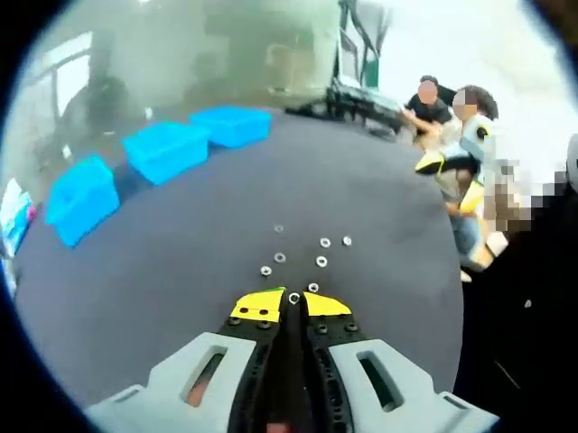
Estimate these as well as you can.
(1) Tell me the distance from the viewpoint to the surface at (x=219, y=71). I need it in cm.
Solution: 47.8 centimeters or so.
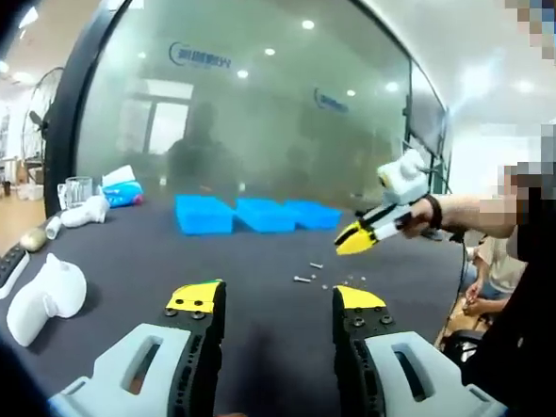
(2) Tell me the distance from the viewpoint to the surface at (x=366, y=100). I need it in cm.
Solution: 96.8 centimeters or so.
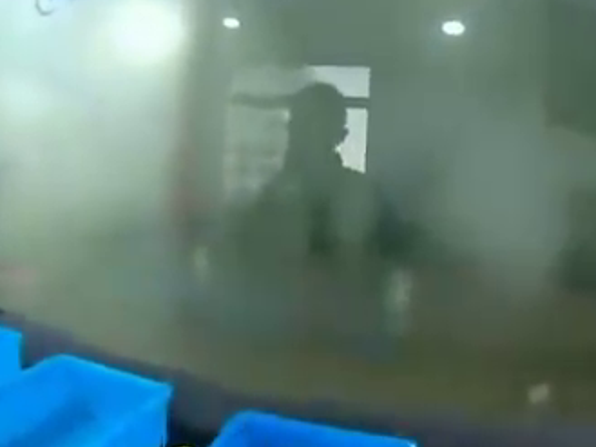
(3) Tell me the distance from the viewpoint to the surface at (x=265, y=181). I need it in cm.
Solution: 37.3 centimeters or so.
